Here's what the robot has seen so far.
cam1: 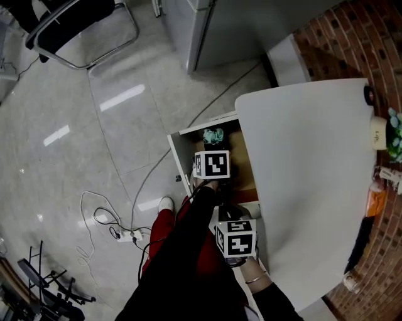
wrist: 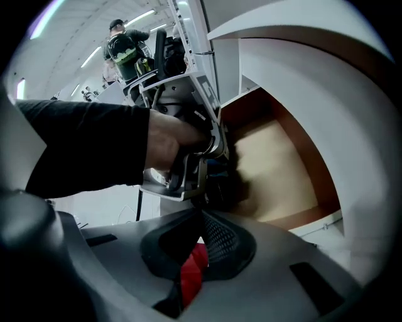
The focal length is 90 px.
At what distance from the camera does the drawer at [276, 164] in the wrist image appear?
0.192 m
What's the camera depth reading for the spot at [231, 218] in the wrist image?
0.065 m
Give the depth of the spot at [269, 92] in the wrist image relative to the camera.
0.107 m
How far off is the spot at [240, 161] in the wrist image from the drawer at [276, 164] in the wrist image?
0.091 m
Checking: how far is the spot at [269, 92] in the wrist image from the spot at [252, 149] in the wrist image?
0.155 m
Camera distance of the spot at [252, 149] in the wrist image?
0.239 m
